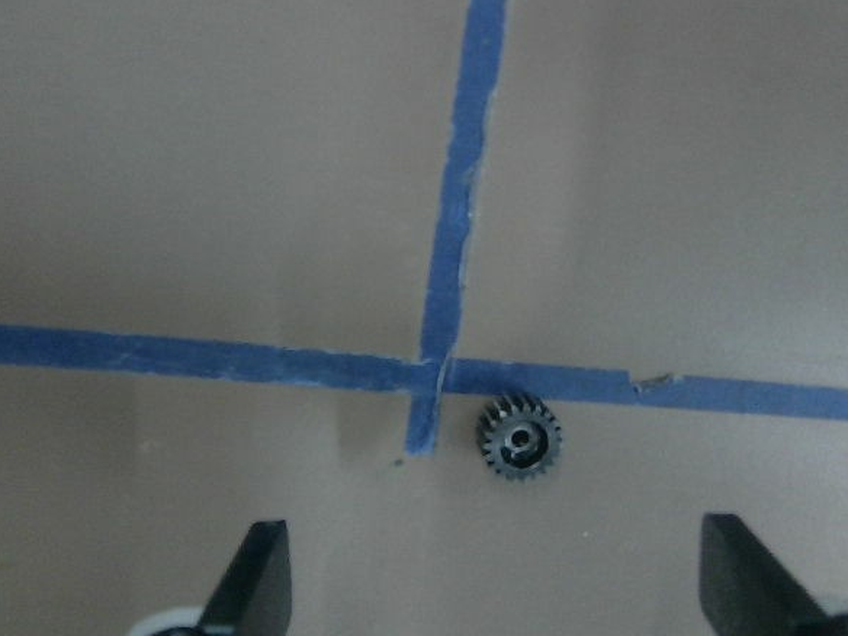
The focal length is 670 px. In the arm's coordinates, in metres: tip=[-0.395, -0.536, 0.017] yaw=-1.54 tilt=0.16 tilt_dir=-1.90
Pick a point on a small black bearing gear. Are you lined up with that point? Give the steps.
Small black bearing gear: pixel (519, 439)
Going straight down, the gripper lands at: (468, 480)
Gap right in the image: about 0.013 m
Gap up in the image: about 0.014 m
Image right, in the arm's axes = (cos(yaw), sin(yaw)) = (cos(-1.54), sin(-1.54)) = (0.031, -1.000)
Image up, in the arm's axes = (-sin(yaw), cos(yaw)) = (1.000, 0.031)
Move = gap right * image right + gap up * image up = 0.013 * (0.031, -1.000) + 0.014 * (1.000, 0.031) = (0.014, -0.013) m
Target = tip + move = (-0.395, -0.536) + (0.014, -0.013) = (-0.381, -0.549) m
Length of the move = sqrt(0.014^2 + (-0.013)^2) = 0.019 m
Lined up (within 0.02 m)? 0.019 < 0.02, so yes
